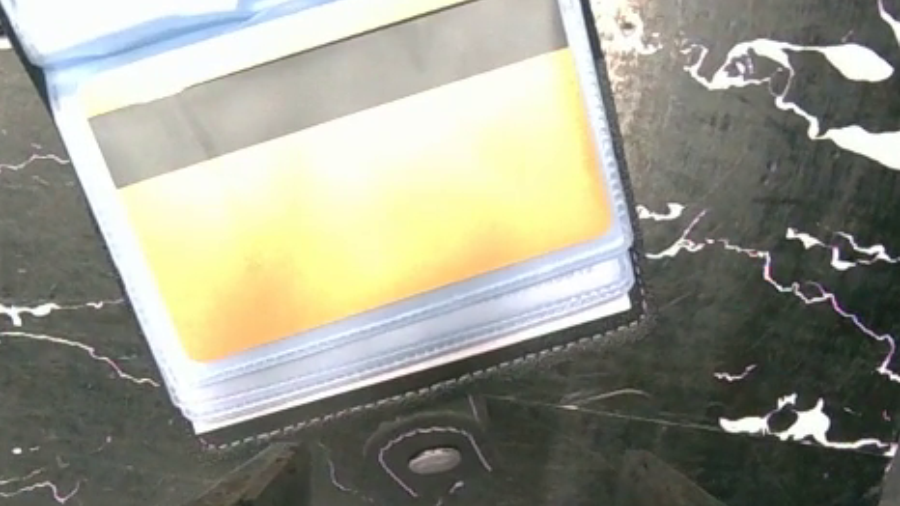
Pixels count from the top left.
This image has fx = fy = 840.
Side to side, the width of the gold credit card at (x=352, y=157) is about 5.4 centimetres.
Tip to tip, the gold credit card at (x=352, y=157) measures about 8.5 centimetres.
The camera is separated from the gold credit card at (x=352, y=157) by 15.2 centimetres.
